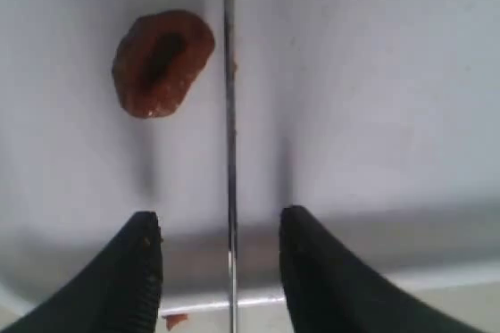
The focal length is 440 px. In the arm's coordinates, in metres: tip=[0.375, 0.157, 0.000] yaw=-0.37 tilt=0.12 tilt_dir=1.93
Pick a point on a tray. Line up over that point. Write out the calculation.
Tray: pixel (368, 20)
Where the gripper would land: (220, 224)
Gap right in the picture ≈ 0.037 m
Gap up in the picture ≈ 0.059 m
Picture right, in the arm's axes = (cos(yaw), sin(yaw)) = (cos(-0.37), sin(-0.37)) = (0.932, -0.362)
Picture up, in the arm's axes = (-sin(yaw), cos(yaw)) = (0.362, 0.932)
Move = gap right * picture right + gap up * picture up = 0.037 * (0.932, -0.362) + 0.059 * (0.362, 0.932) = (0.056, 0.042) m
Goal = tip + move = (0.375, 0.157) + (0.056, 0.042) = (0.431, 0.199) m
Length of the move = sqrt(0.056^2 + 0.042^2) = 0.070 m
Lined up before the move (within 0.02 m)? 0.070 >= 0.02, so no
